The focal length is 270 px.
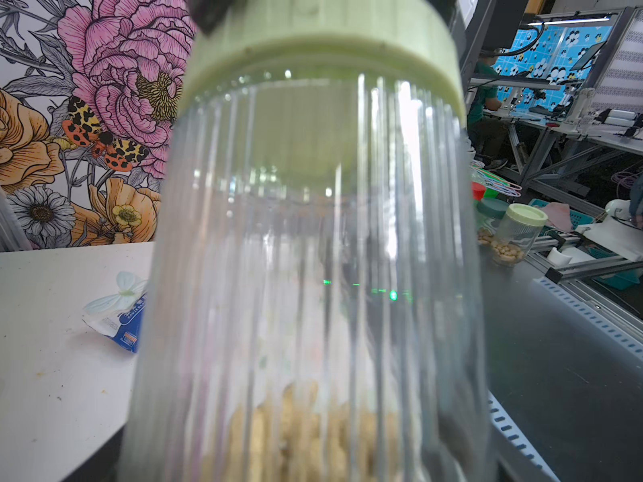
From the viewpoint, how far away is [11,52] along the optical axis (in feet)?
1.47

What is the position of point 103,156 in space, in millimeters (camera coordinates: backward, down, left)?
(-570, -174, 481)

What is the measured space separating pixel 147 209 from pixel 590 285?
108.6 cm

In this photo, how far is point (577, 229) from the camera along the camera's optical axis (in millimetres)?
807

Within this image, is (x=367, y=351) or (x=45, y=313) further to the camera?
(x=45, y=313)

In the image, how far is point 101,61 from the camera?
490mm

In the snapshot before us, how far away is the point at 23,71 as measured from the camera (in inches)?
18.27

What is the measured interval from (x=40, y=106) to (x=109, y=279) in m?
0.34

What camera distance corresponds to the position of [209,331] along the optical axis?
0.176 feet

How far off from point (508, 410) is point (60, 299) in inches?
30.30

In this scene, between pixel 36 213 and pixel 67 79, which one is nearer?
pixel 67 79

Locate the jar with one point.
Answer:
(309, 272)

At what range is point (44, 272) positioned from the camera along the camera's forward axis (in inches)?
20.75

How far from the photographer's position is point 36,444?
312 millimetres

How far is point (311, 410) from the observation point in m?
0.05

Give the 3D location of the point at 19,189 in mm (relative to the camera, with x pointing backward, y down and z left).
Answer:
(-554, -105, 654)

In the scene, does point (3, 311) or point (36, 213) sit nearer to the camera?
point (3, 311)

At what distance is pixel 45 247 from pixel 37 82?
0.36m
